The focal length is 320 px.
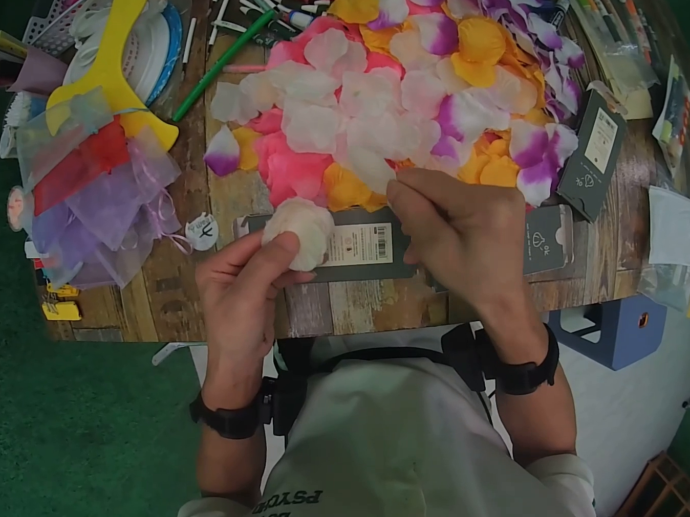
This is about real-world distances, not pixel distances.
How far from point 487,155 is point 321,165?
0.148 metres

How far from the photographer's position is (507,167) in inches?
10.05

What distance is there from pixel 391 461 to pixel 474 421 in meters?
0.123

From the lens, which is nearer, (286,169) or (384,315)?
(286,169)

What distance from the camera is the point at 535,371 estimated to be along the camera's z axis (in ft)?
0.643

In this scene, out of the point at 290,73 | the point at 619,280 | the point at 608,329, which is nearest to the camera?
the point at 290,73

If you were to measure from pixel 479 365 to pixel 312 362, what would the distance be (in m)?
0.230

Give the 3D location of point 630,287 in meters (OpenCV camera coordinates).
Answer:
(0.375, 0.030, 0.286)

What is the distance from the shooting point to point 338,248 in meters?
0.278

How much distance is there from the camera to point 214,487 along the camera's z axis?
0.786 ft

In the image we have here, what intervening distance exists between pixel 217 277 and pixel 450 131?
217mm

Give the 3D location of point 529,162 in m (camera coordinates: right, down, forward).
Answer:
(0.173, -0.094, 0.253)

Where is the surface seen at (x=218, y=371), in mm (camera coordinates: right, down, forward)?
(-98, 85, 217)

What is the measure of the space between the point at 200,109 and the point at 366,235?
21.7 centimetres

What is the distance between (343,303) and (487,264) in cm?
16.4

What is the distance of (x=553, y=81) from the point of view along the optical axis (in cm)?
20.9

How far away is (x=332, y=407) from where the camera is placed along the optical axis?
0.285 metres

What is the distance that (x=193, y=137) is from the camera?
0.281m

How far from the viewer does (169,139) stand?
270 mm

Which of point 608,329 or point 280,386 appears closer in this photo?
point 280,386

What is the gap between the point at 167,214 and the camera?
28.1 cm

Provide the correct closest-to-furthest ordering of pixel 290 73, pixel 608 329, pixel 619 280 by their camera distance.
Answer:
pixel 290 73
pixel 619 280
pixel 608 329
